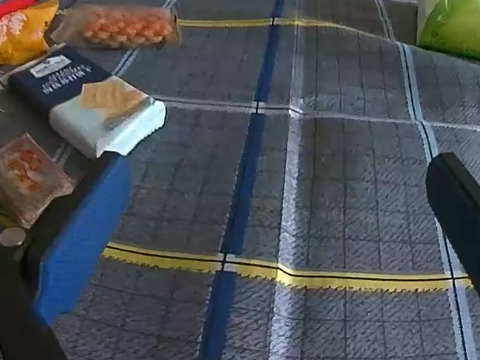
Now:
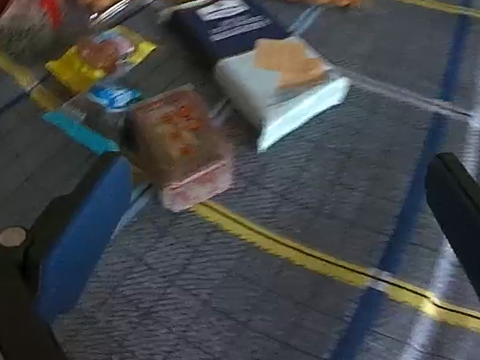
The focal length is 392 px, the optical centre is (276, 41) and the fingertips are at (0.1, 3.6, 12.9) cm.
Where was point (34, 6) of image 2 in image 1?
out of view
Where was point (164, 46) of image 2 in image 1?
[7, 109]
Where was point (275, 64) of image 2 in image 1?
[100, 102]
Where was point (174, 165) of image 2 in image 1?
[26, 201]
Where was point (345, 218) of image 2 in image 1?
[185, 218]
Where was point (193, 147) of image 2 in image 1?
[39, 183]
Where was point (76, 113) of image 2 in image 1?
out of view
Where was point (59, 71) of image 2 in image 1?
out of view
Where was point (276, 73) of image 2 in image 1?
[101, 110]
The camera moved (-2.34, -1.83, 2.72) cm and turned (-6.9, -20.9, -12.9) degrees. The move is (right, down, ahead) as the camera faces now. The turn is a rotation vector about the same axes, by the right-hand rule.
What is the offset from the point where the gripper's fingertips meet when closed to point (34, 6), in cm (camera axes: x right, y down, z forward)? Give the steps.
In image 1: out of view, so can't triangulate
Estimated depth ~ 22.1 cm
Right of the camera ~ -15.9 cm
Down from the camera ~ -2.3 cm
From the fingertips = (right, down, depth) - fingertips = (-15.9, -2.3, 22.1) - (0.1, 3.6, 12.9) = (-16.0, -5.9, 9.2) cm
Would the fingertips close on that exact spot? no
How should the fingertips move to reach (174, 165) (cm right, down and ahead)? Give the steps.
In image 1: (26, 201)
Lens distortion: too large to triangulate
Estimated depth ~ 14.6 cm
Right of the camera ~ -4.0 cm
Down from the camera ~ 4.9 cm
From the fingertips = (right, down, depth) - fingertips = (-4.0, 4.9, 14.6) - (0.1, 3.6, 12.9) = (-4.1, 1.3, 1.7) cm
Would the fingertips close on that exact spot? maybe
